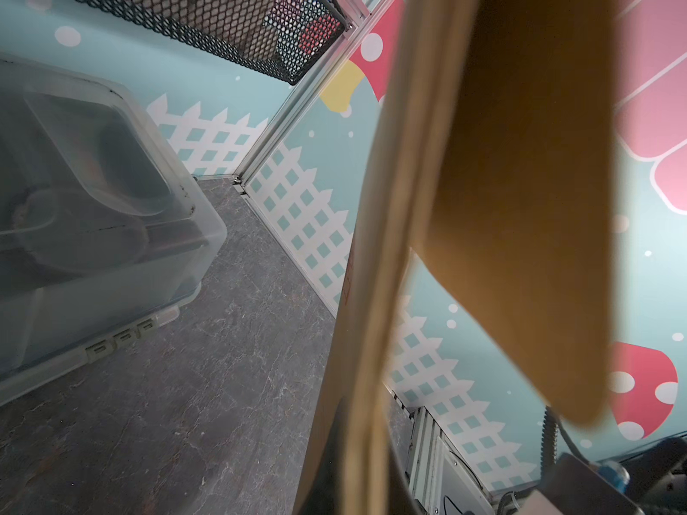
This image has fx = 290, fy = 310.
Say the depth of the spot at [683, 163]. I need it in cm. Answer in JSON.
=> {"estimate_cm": 43.3}
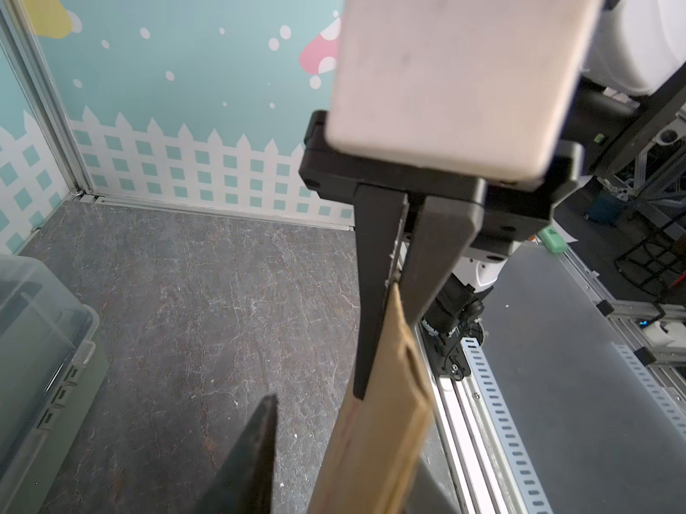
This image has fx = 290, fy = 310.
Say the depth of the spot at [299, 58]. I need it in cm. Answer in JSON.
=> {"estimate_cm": 51.6}
